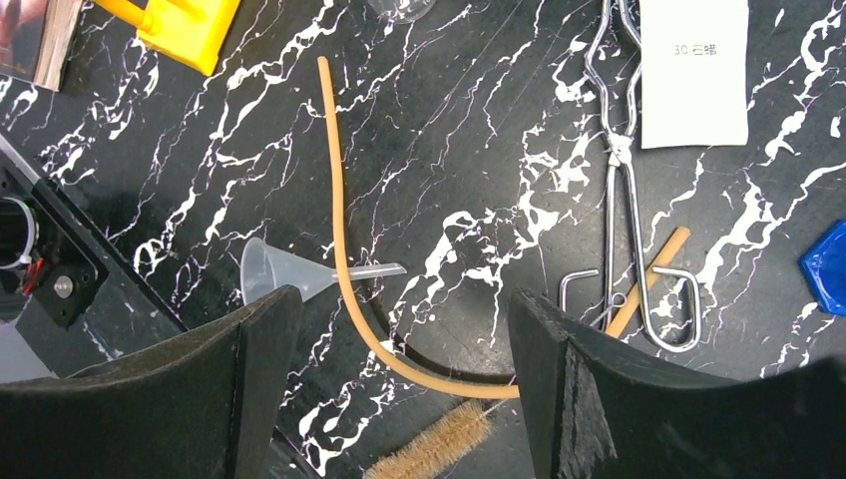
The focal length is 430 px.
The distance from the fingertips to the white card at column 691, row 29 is 23.2 centimetres.
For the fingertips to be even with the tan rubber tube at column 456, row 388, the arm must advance 2.1 centimetres.
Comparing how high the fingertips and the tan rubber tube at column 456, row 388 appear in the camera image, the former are higher.
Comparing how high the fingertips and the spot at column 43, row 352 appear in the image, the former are higher.
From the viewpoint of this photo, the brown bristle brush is 27.0 centimetres away.
